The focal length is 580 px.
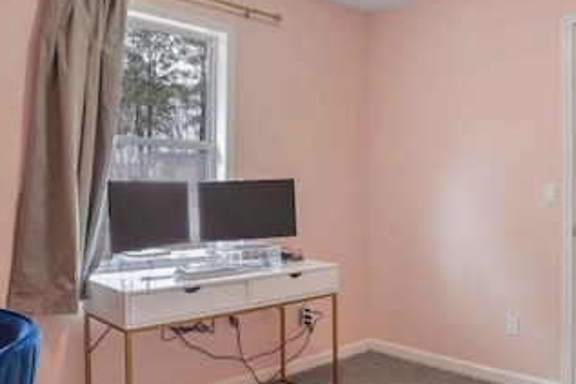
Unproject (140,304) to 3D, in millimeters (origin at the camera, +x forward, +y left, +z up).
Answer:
(2564, 627, -485)

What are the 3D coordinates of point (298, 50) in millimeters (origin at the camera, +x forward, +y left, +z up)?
(3843, -79, 937)

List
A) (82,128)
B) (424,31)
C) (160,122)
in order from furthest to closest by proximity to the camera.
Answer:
(424,31) > (160,122) > (82,128)

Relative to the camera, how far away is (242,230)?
3.31 metres

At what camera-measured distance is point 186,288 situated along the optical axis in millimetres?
2702

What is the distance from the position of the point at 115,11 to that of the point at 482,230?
2.46m

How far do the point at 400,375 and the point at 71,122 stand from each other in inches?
97.0

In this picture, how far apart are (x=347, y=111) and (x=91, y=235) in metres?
2.08

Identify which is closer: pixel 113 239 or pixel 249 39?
pixel 113 239

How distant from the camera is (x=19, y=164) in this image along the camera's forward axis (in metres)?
2.73

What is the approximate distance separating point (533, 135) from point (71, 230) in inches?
100

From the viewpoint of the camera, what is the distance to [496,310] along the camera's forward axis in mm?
3537

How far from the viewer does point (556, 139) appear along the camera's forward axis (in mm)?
3221

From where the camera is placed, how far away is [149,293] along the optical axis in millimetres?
2583

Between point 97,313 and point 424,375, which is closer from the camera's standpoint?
point 97,313

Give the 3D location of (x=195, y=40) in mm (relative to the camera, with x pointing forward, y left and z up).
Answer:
(3435, 532, 880)

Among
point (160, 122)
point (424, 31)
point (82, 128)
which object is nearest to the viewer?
point (82, 128)

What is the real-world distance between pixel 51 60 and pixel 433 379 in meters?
2.80

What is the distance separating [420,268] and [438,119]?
104 cm

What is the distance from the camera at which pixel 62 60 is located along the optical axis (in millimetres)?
2702

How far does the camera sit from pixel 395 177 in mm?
4155

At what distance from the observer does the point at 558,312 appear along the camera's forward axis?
3238mm

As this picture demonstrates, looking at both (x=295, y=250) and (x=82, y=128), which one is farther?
(x=295, y=250)
